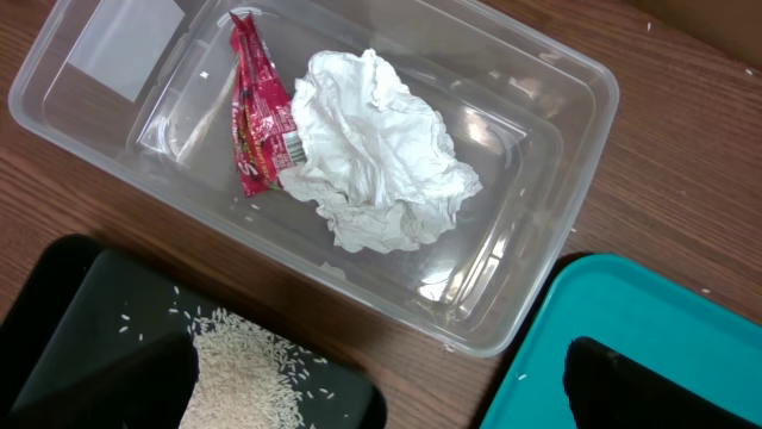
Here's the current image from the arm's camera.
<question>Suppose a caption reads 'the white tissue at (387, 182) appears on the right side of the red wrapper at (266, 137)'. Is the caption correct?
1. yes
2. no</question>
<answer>1</answer>
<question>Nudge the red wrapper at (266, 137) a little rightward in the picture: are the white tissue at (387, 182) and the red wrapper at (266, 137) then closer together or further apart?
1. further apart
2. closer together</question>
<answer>2</answer>
